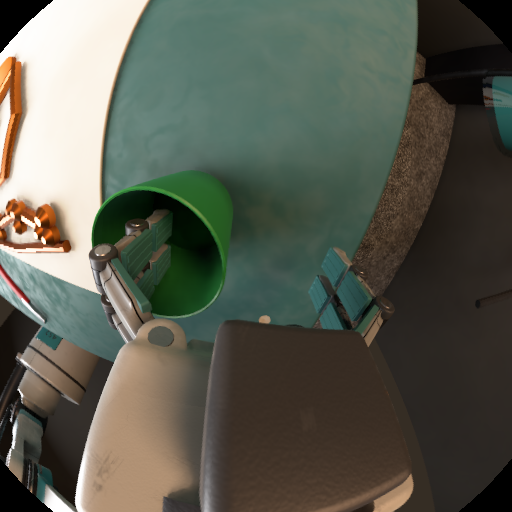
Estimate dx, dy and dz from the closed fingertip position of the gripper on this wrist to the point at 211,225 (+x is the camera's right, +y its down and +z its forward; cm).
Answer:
(-1.4, -1.4, -6.1)

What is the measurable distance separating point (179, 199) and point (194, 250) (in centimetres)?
11.5

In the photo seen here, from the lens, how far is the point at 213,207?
0.347 feet

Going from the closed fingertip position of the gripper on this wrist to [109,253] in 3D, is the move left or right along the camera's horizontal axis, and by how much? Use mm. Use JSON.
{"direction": "left", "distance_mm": 58}

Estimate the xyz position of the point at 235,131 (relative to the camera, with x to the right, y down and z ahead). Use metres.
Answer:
(-0.018, -0.106, 0.144)

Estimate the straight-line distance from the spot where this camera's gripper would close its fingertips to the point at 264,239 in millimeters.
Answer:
53

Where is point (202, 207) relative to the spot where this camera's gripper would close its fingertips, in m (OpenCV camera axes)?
(-0.020, -0.023, -0.059)

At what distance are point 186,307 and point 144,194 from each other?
9.2cm

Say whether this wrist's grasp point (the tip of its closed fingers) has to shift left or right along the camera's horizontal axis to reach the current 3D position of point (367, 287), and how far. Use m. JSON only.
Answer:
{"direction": "right", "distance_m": 0.074}

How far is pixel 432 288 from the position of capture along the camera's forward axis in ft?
2.847

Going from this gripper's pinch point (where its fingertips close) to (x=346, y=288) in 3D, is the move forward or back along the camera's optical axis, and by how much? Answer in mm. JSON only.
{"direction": "back", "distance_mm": 34}

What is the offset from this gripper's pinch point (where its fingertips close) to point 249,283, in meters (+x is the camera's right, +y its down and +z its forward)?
(-0.001, 0.032, 0.076)

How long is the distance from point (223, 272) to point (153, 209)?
0.385 ft

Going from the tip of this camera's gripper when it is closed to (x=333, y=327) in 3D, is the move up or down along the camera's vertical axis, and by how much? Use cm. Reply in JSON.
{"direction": "down", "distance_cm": 4.9}

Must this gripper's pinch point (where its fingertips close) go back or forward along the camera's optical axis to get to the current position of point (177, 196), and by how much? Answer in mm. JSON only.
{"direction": "back", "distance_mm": 70}

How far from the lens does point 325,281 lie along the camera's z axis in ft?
0.499

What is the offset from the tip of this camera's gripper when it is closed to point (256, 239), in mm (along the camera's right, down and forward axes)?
(7, -16, 48)

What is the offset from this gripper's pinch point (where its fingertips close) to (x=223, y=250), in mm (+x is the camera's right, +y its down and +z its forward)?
(-10, -2, -54)

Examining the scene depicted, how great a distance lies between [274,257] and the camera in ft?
0.685

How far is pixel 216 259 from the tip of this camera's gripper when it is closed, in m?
0.026
